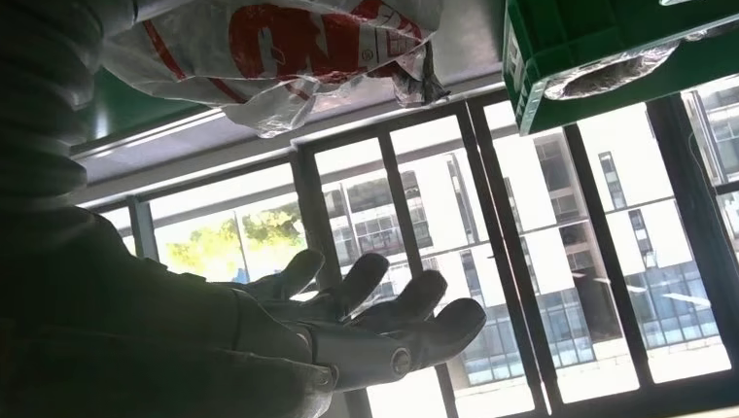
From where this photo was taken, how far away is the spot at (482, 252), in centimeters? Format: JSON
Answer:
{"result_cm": 284.4}
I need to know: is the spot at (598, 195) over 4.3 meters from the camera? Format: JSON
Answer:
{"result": false}
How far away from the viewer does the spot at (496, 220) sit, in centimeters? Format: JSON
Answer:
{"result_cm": 283.8}
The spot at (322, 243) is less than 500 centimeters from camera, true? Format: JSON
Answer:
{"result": true}
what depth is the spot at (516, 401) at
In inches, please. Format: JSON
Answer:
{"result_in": 101.9}
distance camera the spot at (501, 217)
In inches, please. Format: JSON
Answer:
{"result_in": 111.8}
